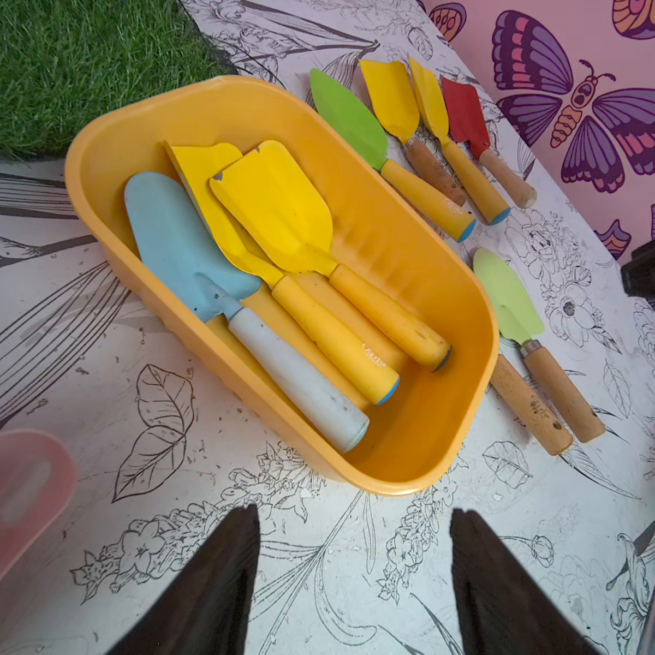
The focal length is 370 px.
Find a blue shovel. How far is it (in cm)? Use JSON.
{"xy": [183, 257], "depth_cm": 20.9}
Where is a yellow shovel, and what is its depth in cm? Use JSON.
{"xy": [263, 187], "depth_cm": 24.9}
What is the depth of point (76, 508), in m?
0.172
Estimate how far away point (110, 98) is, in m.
0.239
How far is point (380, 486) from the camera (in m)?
0.159
